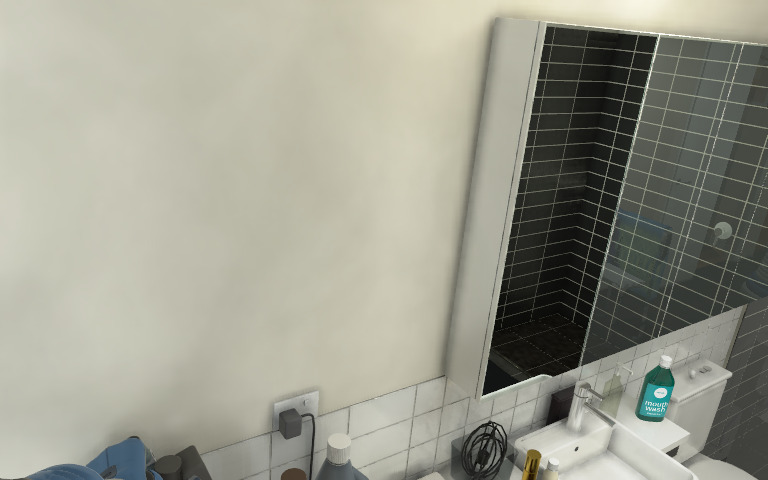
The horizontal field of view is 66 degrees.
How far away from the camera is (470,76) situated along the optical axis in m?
1.258

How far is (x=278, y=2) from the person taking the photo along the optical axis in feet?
3.210

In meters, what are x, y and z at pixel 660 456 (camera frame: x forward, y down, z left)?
(1.752, 0.645, -0.824)

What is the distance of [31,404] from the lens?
0.983 meters

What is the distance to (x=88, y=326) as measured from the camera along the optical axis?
991mm

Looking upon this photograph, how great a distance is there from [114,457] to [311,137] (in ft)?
2.110

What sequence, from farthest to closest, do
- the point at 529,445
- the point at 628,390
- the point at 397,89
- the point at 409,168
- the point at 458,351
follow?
1. the point at 628,390
2. the point at 529,445
3. the point at 458,351
4. the point at 409,168
5. the point at 397,89

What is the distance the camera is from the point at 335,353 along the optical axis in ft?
4.329

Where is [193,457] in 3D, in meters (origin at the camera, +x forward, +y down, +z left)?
(1.087, 0.402, 0.352)

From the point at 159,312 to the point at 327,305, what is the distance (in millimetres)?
349

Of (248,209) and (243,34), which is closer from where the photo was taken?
(243,34)

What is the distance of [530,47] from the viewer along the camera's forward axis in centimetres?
116.8

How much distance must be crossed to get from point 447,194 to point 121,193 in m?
0.691

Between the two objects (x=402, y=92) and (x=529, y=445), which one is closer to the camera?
(x=402, y=92)

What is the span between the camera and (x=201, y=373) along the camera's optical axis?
1145mm

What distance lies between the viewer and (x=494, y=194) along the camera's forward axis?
4.283 feet

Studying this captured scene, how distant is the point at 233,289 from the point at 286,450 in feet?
1.459

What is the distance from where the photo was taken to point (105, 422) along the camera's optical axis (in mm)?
1069

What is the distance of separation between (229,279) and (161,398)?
262mm

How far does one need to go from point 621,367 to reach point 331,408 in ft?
3.435

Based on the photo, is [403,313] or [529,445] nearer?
[403,313]

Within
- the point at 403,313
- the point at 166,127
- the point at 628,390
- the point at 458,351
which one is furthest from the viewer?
the point at 628,390

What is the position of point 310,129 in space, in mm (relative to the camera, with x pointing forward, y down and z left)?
(1092, -205, 137)
